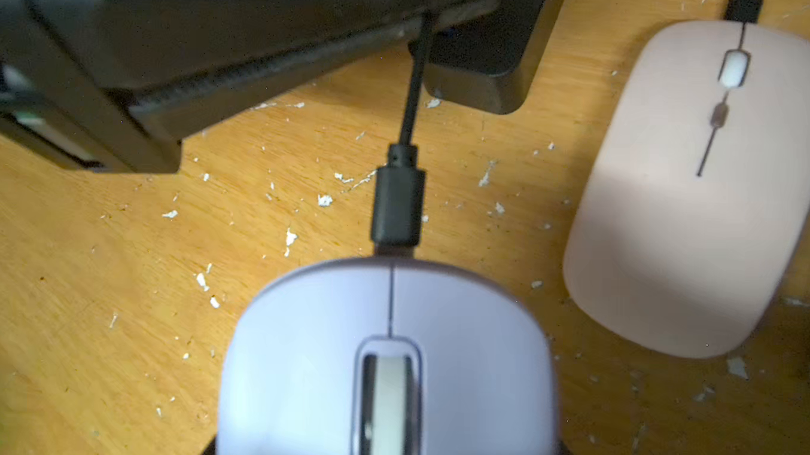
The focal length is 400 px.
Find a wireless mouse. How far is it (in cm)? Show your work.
Position in the image: (710, 158)
Endpoints: (643, 345), (759, 26)
Size in pixels = sqrt((759 - 643)^2 + (345 - 26)^2) = 339 px
Actual size: about 10.7 cm
Depth = focal length * actual size / size in pixels = 400 * 10.7 / 339 = 12.6 cm
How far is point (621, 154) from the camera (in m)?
0.14
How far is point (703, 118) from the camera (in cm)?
13.3
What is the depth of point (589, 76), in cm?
16.8
